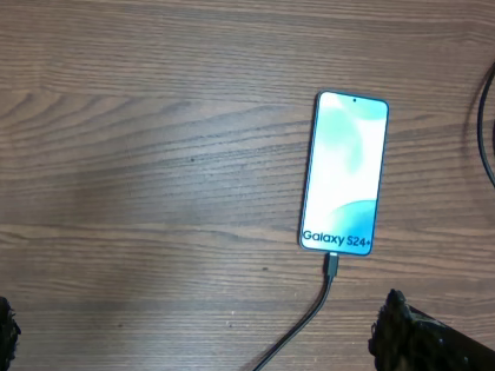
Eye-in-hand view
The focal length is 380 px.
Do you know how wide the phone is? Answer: around 7.5 cm
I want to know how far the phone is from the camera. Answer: around 38.1 cm
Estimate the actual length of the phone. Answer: around 15.7 cm
